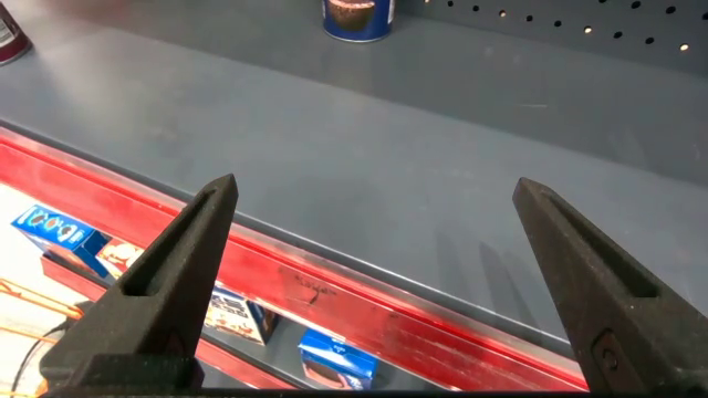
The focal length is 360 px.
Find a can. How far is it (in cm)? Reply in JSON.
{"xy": [357, 18], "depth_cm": 29.7}
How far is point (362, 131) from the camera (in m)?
0.225
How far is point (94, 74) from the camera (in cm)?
26.1
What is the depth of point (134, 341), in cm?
6.5
